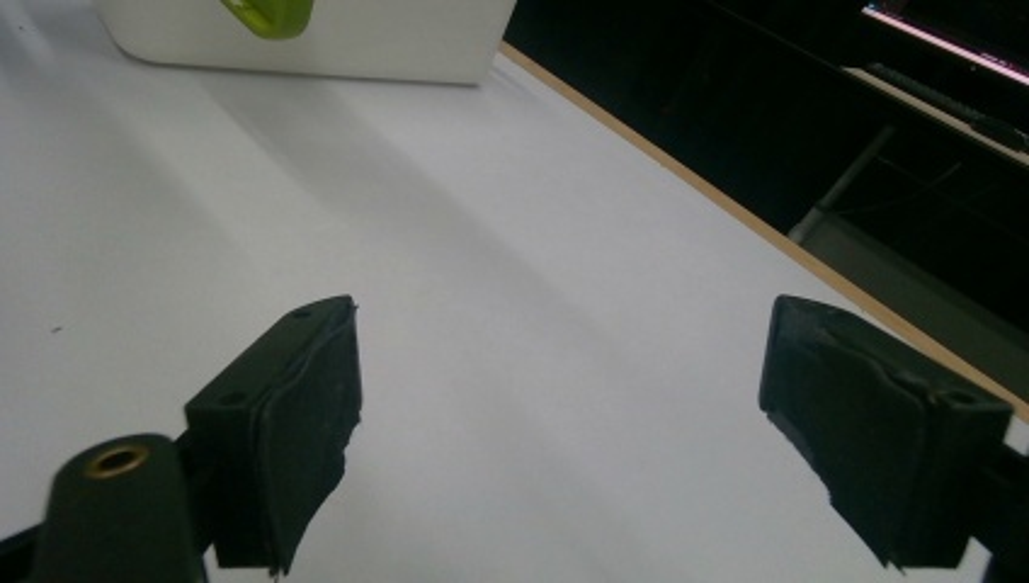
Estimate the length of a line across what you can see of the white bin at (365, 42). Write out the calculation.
Physical size ≈ 25.4 cm
Opposite edges: (115, 42), (498, 42)
Size in pixels = 498 − 115 = 383 px
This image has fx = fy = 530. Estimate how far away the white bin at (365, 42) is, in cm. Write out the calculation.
Depth = focal length × physical size ÷ size in pixels = 530 × 25.4 ÷ 383 = 35.1 cm
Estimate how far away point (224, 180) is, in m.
0.247
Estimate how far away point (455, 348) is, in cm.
21.8
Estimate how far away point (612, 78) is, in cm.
156.3
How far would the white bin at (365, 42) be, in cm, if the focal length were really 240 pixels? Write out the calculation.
Depth = focal length × physical size ÷ size in pixels = 240 × 25.4 ÷ 383 = 15.9 cm
